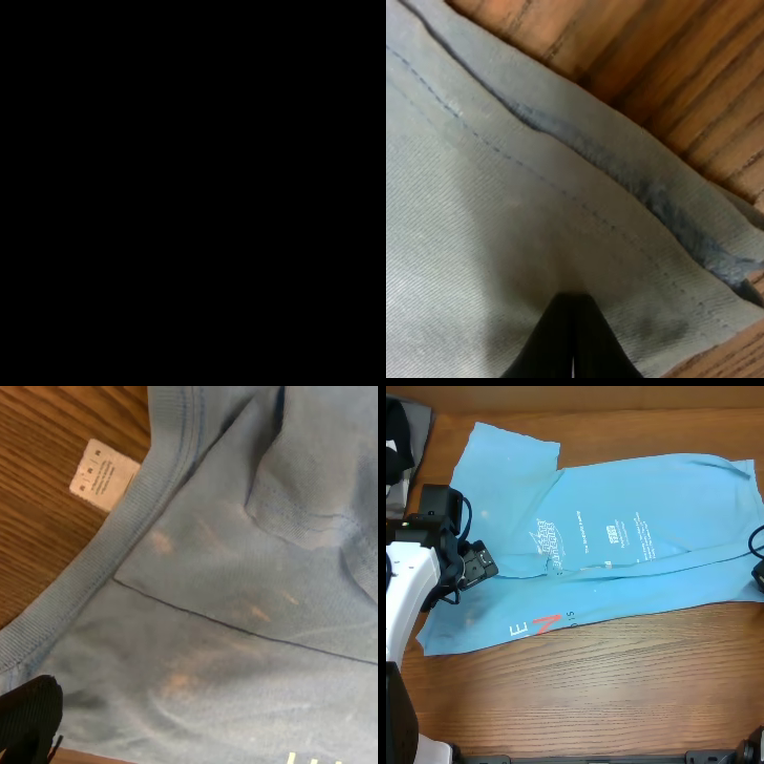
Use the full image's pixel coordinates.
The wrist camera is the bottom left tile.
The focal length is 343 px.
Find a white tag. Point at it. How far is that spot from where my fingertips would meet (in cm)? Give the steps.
Where the fingertips would meet: at (221, 696), depth ≈ 9.5 cm
White tag: at (100, 472), depth ≈ 15.4 cm
Forward = object depth - fingertip depth = 15.4 - 9.5 = 5.9 cm
Right of the fingertips ≈ -5.6 cm
Down from the fingertips ≈ -8.1 cm
Distance = sqrt(forward^2 + right^2 + down^2) = sqrt(5.9^2 + (-5.6)^2 + (-8.1)^2) = 11.5 cm
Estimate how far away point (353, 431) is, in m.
0.150
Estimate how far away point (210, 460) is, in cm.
15.4
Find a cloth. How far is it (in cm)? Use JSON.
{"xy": [308, 575], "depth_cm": 17.0}
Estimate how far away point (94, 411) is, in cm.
14.7
